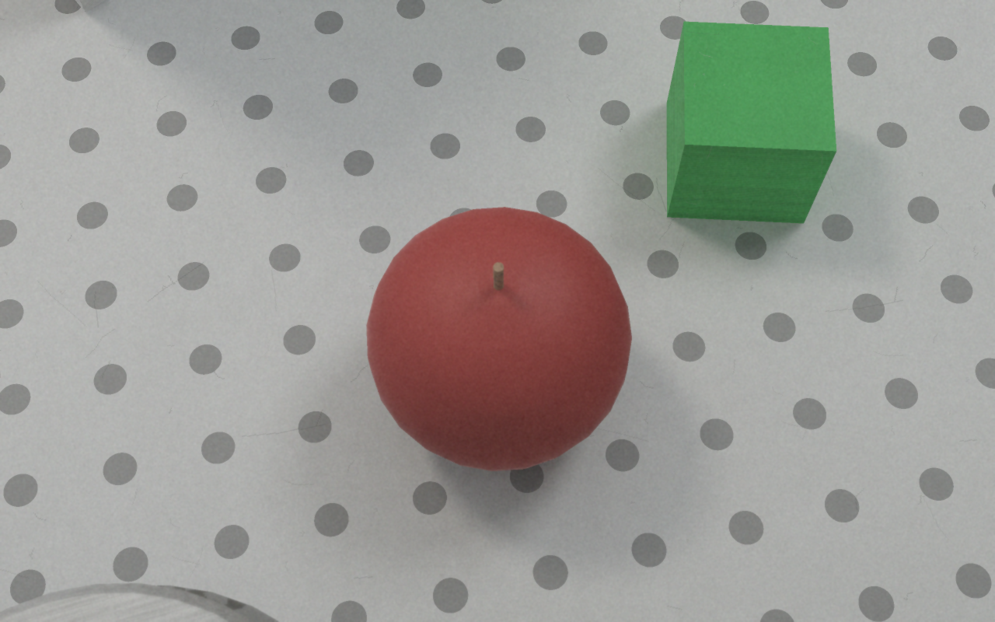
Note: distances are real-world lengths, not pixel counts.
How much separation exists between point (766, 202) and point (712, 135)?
3.6cm

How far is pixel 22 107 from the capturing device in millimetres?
406

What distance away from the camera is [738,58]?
36.2cm

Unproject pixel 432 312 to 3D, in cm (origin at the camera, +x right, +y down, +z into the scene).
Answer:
(-1.6, 0.0, 30.8)

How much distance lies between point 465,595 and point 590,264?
96mm

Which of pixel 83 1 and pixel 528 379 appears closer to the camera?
pixel 528 379

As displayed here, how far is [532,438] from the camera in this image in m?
0.31

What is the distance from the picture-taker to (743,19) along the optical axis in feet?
1.38

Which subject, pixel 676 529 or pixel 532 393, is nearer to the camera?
pixel 532 393

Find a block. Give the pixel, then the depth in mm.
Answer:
[749,122], 353 mm

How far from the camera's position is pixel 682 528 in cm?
34.8

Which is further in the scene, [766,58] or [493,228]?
[766,58]

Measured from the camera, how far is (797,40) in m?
0.36

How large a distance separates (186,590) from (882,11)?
30.7 centimetres

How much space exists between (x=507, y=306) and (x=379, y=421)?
0.07m

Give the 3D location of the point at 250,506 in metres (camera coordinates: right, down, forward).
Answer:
(-0.068, 0.054, 0.351)

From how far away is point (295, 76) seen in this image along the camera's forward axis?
0.41 m

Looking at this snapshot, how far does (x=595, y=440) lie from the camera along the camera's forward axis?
0.36 meters
